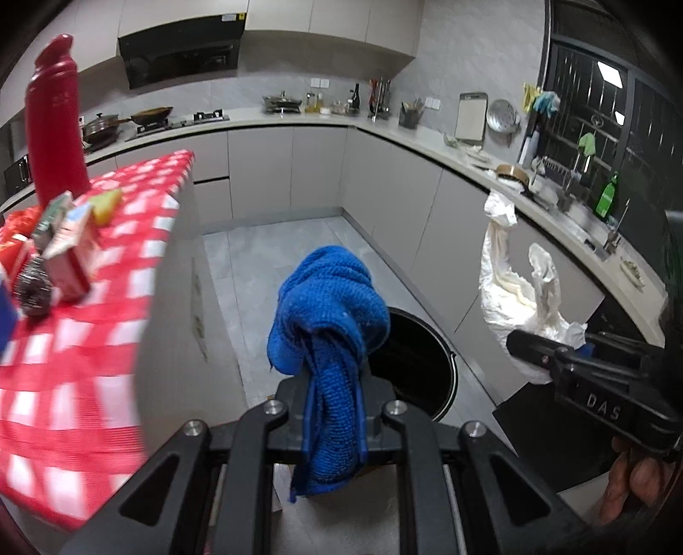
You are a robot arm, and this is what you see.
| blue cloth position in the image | (328, 307) |
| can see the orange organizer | No |
